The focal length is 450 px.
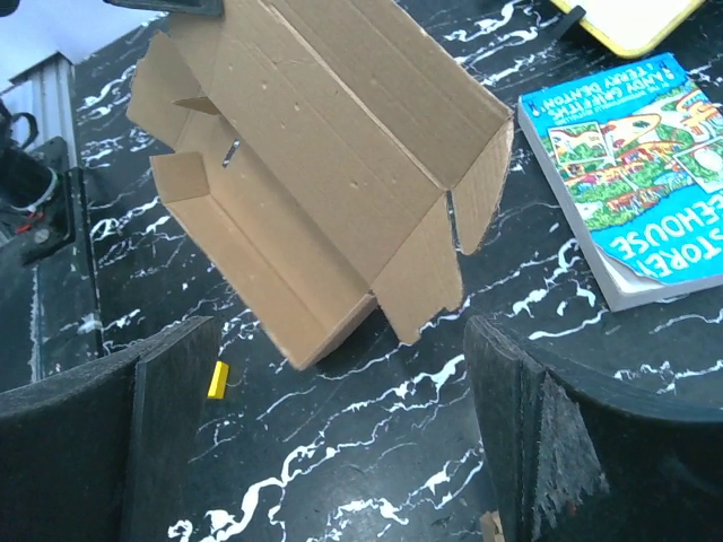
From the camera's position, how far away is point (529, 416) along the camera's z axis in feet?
0.29

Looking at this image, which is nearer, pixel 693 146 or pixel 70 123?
pixel 693 146

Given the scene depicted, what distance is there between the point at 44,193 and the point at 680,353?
2.177 ft

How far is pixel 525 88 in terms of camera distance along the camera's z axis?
1.390ft

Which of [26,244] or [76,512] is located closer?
[76,512]

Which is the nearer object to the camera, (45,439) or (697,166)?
(45,439)

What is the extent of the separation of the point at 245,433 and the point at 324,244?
163 millimetres

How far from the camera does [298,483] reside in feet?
1.06

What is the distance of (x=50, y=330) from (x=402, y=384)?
1.252 feet

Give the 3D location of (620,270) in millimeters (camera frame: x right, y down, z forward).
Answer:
(173, -3, 296)

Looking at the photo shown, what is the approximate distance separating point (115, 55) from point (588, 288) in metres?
0.73

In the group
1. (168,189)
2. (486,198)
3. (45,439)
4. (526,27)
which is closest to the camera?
(45,439)

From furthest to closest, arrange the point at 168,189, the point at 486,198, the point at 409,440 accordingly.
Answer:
the point at 168,189
the point at 409,440
the point at 486,198

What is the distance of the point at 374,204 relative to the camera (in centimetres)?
23.6

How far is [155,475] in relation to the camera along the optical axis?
0.10 m

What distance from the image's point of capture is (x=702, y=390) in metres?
0.28

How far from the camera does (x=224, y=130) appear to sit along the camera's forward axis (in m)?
0.36

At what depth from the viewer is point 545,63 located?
431 mm

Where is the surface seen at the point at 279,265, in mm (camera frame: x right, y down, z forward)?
(-67, -7, 358)

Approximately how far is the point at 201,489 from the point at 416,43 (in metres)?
0.34

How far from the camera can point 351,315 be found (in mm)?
286

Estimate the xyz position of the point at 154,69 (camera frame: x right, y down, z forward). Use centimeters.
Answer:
(-15.7, -15.5, 33.1)

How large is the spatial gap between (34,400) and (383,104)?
179 mm
